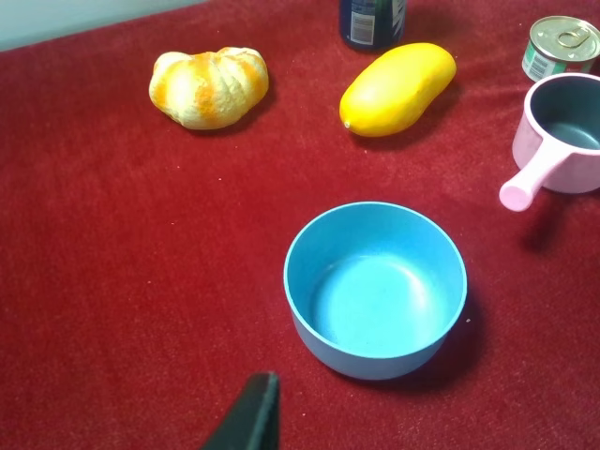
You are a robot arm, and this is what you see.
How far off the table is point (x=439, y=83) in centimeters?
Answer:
3.2 cm
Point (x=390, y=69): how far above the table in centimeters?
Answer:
5.3 cm
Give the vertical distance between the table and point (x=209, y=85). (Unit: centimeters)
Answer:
4.3 cm
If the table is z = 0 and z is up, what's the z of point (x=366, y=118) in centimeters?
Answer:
3.5 cm
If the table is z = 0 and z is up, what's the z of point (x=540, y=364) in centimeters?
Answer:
0.0 cm
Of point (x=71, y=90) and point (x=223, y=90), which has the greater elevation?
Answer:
point (x=223, y=90)
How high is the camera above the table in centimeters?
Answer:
35.2 cm
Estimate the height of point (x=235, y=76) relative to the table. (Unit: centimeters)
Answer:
3.8 cm
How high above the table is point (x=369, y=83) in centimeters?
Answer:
5.0 cm
